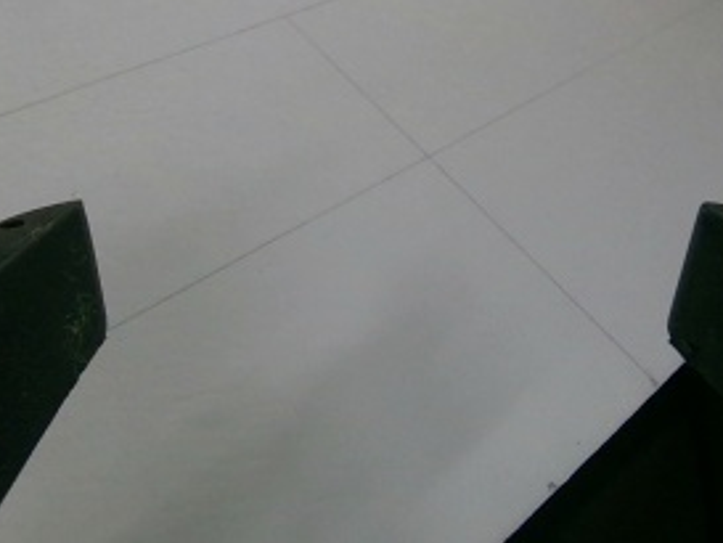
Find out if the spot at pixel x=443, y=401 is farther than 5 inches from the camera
yes
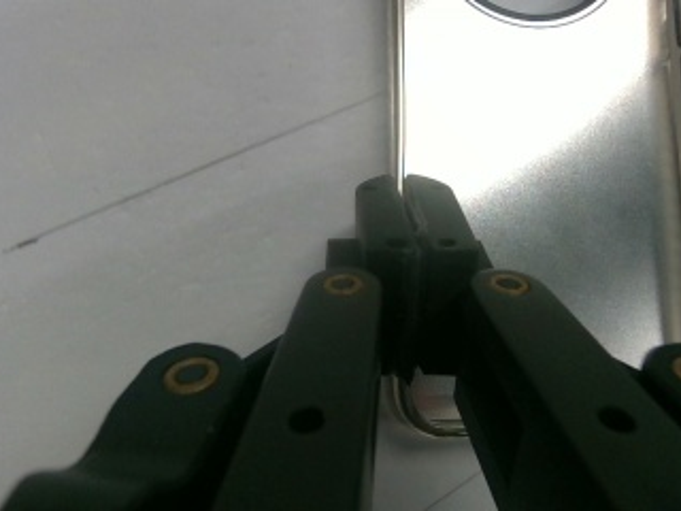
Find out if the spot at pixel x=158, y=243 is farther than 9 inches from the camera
no
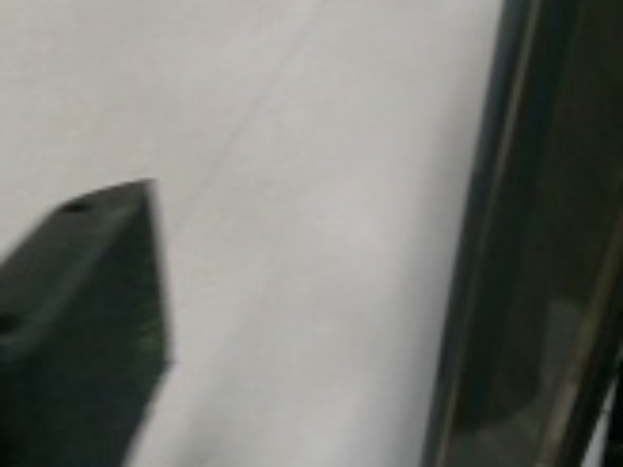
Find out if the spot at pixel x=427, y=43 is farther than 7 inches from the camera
yes
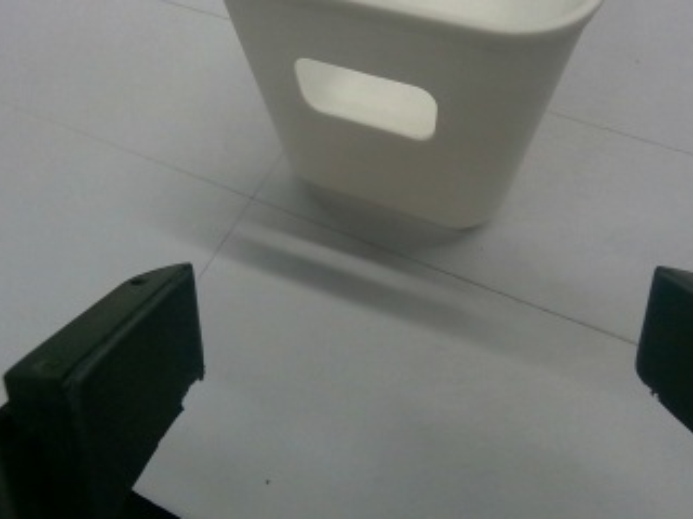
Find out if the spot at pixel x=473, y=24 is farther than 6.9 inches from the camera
no
